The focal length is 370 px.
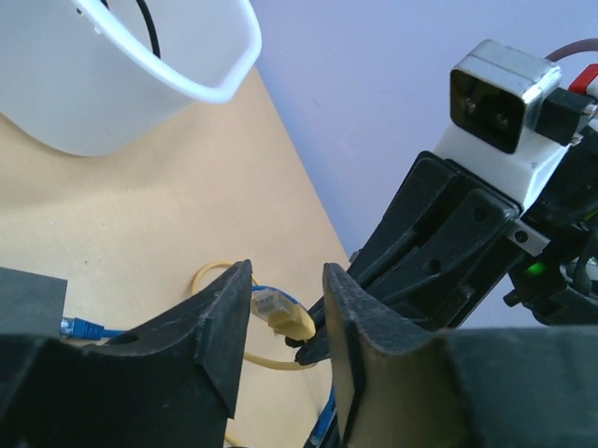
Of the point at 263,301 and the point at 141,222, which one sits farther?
the point at 141,222

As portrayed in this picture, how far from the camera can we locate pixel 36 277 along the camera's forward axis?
229mm

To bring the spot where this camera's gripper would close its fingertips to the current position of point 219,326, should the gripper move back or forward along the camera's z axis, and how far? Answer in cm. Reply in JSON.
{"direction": "back", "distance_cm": 5.5}

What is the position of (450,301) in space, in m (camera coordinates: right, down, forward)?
(0.081, 0.039, 0.197)

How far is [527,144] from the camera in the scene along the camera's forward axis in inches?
6.84

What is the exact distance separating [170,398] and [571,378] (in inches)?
2.24

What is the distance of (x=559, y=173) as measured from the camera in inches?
8.37

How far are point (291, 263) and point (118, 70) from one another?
1.224 feet

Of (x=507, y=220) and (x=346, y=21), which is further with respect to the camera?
(x=346, y=21)

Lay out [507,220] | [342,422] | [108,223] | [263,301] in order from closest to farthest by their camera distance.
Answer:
[342,422] < [263,301] < [507,220] < [108,223]

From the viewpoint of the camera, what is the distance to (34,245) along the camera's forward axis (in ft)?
0.85

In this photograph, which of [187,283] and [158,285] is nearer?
[158,285]

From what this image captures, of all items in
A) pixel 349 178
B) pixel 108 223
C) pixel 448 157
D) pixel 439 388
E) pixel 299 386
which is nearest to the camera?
pixel 439 388

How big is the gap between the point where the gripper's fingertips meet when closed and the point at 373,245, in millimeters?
59

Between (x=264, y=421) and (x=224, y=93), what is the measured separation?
1.056 feet

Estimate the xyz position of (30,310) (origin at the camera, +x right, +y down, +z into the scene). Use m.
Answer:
(-0.165, 0.049, 0.219)

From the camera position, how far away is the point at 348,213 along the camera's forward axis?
2.558 ft

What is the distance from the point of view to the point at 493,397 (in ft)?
0.10

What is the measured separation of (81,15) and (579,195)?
30.4 centimetres

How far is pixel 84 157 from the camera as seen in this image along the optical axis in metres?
0.33

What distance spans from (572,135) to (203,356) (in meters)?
0.18

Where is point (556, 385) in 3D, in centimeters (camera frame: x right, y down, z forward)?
(2.2, 1.3, 3.1)

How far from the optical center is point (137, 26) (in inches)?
16.82

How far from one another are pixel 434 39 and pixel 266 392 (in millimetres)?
641

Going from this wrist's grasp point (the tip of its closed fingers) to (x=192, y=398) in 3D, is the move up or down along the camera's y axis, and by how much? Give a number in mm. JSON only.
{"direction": "down", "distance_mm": 18}

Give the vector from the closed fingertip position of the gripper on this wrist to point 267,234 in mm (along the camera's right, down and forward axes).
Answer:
(-43, -8, 381)

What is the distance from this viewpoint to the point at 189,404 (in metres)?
0.07
